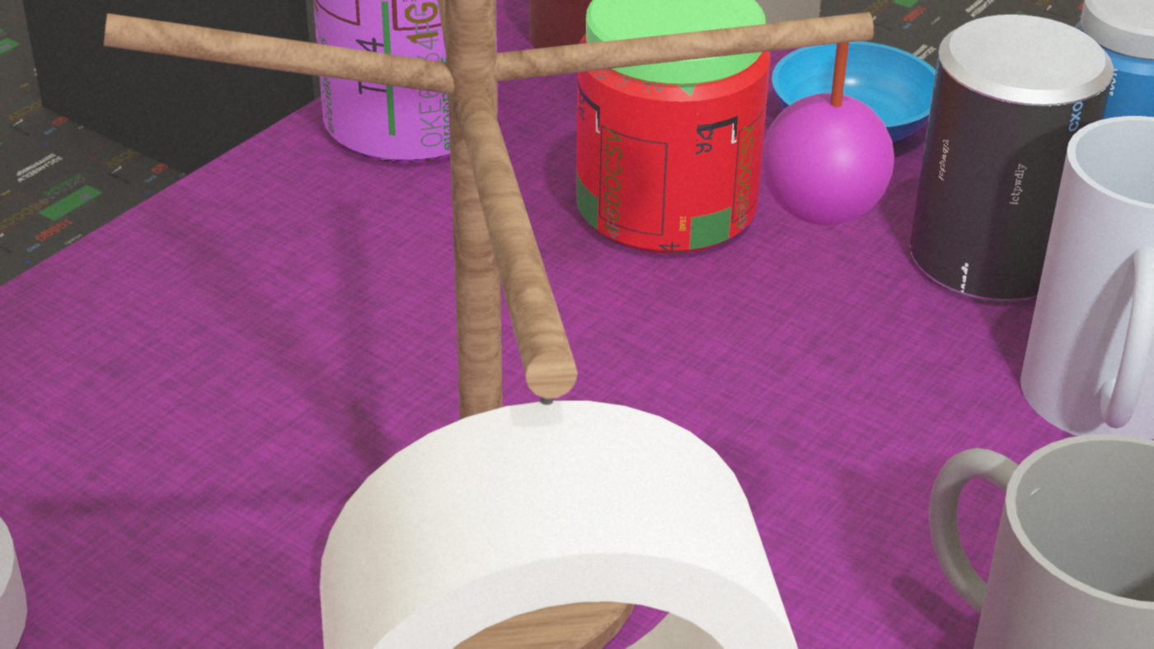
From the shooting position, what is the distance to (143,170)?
8.475 feet

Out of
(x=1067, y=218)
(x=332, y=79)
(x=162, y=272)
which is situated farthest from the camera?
(x=332, y=79)

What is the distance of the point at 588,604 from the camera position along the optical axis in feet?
2.17

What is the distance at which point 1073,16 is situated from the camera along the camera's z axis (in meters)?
2.98

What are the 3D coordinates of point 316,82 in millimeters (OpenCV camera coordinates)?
(-394, -365, 2781)

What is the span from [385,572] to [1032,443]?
0.43 meters

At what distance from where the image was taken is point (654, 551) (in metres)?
0.37

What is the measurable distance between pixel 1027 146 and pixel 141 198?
192.3 centimetres

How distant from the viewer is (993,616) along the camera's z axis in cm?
59.6

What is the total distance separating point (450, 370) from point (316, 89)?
6.696 ft

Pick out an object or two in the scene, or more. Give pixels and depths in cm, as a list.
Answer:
- mug (1072, 528): 63.0 cm
- jar (671, 130): 81.0 cm

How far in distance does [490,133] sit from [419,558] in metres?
0.17

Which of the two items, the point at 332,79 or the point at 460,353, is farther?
the point at 332,79

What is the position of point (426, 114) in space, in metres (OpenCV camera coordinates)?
(-0.073, -0.102, 0.895)

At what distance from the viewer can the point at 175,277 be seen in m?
0.84

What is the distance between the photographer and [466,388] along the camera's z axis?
2.059ft

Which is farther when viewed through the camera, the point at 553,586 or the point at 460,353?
the point at 460,353

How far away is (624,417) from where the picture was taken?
0.41 metres
